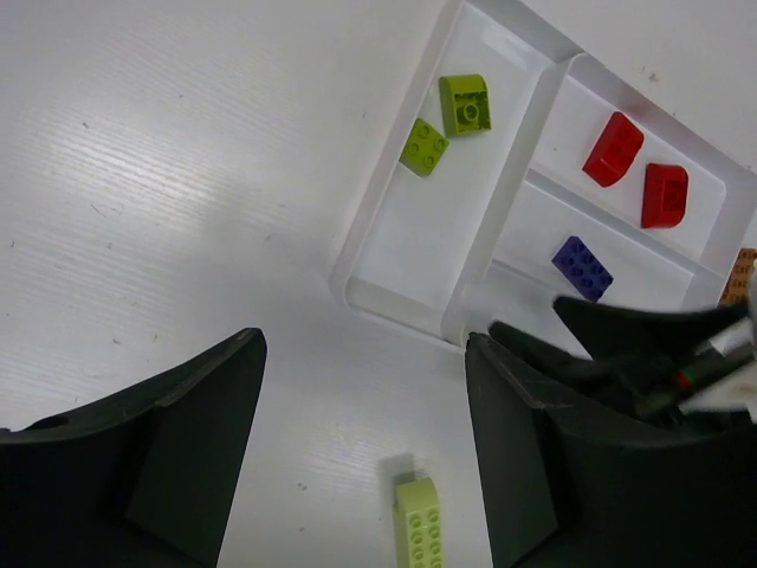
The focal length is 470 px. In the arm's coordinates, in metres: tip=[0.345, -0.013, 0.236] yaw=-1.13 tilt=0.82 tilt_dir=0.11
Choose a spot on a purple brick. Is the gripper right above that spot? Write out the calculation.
Purple brick: at (574, 259)
Going straight down, the gripper lands at: (275, 276)
Error right in the picture ≈ 0.266 m
Error up in the picture ≈ 0.011 m
Picture right, in the arm's axes = (cos(yaw), sin(yaw)) = (cos(-1.13), sin(-1.13)) = (0.427, -0.904)
Picture up, in the arm's axes = (-sin(yaw), cos(yaw)) = (0.904, 0.427)
Move = error right × picture right + error up × picture up = 0.266 × (0.427, -0.904) + 0.011 × (0.904, 0.427) = (0.124, -0.236) m
Target = tip + move = (0.345, -0.013) + (0.124, -0.236) = (0.469, -0.249) m
Distance to move = √(0.124² + (-0.236)²) = 0.267 m
Lined up (within 0.02 m)? 0.267 ≥ 0.02, so no
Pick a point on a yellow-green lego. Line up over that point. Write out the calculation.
Yellow-green lego: at (416, 508)
Going straight down, the gripper lands at: (275, 276)
Error right in the picture ≈ 0.108 m
Error up in the picture ≈ -0.195 m
Picture right, in the arm's axes = (cos(yaw), sin(yaw)) = (cos(-1.13), sin(-1.13)) = (0.427, -0.904)
Picture up, in the arm's axes = (-sin(yaw), cos(yaw)) = (0.904, 0.427)
Move = error right × picture right + error up × picture up = 0.108 × (0.427, -0.904) + (-0.195) × (0.904, 0.427) = (-0.130, -0.181) m
Target = tip + move = (0.345, -0.013) + (-0.130, -0.181) = (0.215, -0.194) m
Distance to move = √((-0.130)² + (-0.181)²) = 0.223 m
Lined up before the move (within 0.02 m)? 0.223 ≥ 0.02, so no
